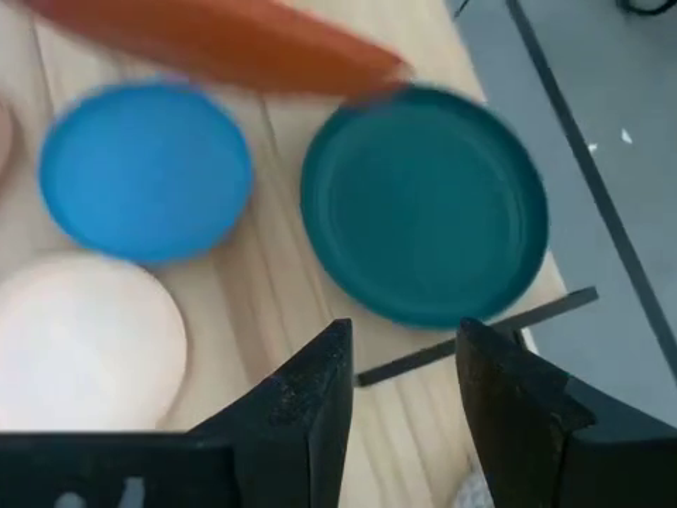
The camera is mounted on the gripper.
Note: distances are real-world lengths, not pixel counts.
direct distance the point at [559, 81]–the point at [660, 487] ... 200cm
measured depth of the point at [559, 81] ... 172cm
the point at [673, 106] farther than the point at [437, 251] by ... 143cm
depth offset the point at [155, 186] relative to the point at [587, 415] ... 43cm
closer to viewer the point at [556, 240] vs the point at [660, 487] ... the point at [660, 487]
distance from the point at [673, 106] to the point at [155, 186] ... 212cm
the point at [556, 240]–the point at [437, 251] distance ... 136cm
